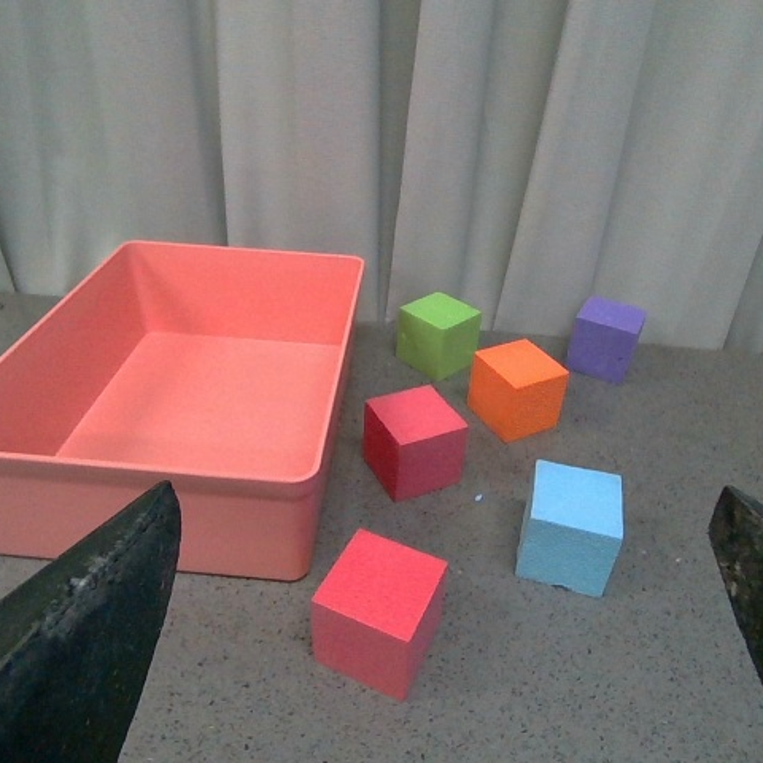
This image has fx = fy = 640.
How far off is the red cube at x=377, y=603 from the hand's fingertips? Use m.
0.260 m
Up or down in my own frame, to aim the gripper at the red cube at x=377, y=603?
down
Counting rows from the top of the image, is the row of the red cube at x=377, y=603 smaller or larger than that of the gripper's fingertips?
larger
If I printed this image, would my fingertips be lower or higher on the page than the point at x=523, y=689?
higher
